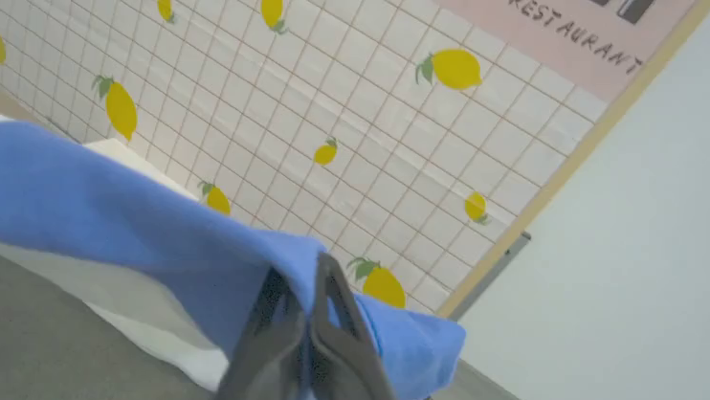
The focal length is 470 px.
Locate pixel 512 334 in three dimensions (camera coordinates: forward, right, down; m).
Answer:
(0.938, 0.298, 0.259)

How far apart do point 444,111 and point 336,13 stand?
0.21 m

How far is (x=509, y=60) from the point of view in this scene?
25.59 inches

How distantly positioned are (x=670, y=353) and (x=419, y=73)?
65.6 cm

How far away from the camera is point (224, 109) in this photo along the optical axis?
78.7 centimetres

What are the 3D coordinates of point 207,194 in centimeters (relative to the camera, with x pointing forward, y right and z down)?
(81.9, -26.2, -0.9)

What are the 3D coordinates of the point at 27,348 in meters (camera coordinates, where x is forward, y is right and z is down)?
(0.239, -0.184, 0.084)

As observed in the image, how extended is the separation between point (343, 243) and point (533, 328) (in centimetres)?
41.2

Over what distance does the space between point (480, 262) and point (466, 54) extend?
0.30 meters

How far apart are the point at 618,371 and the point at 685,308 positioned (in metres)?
0.16

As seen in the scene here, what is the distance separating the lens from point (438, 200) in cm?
72.6

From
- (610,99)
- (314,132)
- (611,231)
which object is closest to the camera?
(610,99)

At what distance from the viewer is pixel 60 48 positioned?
2.791 feet

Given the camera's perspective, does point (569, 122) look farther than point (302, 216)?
No

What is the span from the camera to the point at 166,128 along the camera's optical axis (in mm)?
832

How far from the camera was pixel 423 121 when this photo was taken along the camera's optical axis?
2.299ft

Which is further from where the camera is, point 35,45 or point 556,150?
point 35,45

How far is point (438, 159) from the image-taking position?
71.0 cm

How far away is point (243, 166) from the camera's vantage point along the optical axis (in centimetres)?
80.7

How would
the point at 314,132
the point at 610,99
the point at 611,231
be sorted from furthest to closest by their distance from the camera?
the point at 611,231 > the point at 314,132 > the point at 610,99

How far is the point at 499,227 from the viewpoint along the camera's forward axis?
2.336 feet

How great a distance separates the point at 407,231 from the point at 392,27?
299 millimetres

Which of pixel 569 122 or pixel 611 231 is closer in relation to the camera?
pixel 569 122
